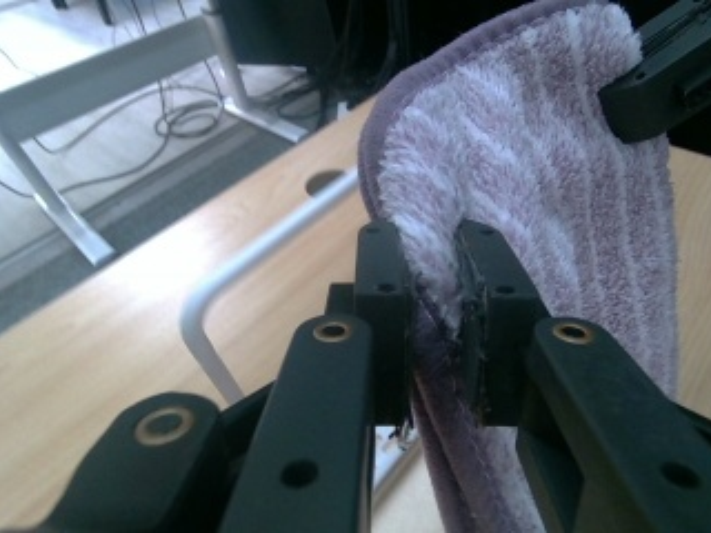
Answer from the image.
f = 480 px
Where along the depth axis is the towel at pixel (x=547, y=167), counting from the camera? Report lengths in centimeters. Answer in JSON. -> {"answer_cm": 14.3}
How much farther into the scene does the point at (x=69, y=134) lie than the white bent metal bar at pixel (x=245, y=260)? Report lengths in centimeters. Answer in JSON. -> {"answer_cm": 161.6}
Tell me how far into the scene the point at (x=63, y=234) sits, measured from the camera. Report lengths in centimeters. Answer in JSON. -> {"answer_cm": 156.1}
Quick one: the point at (x=85, y=23) nearer the lens than the point at (x=167, y=289)? Answer in JSON. -> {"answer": false}
How far from the white bent metal bar at pixel (x=245, y=260) is the towel at pixel (x=547, y=167)? Report lengths in centimeters. Answer in JSON. -> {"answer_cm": 32.5}
I'm trying to figure out if the point at (x=556, y=41) or the point at (x=501, y=358) is closer to the camera. Which? Answer in JSON. -> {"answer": "point at (x=501, y=358)"}
Distance of the point at (x=536, y=252) from the lens? Report lengths in centimeters. Answer in JSON. -> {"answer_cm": 13.7}
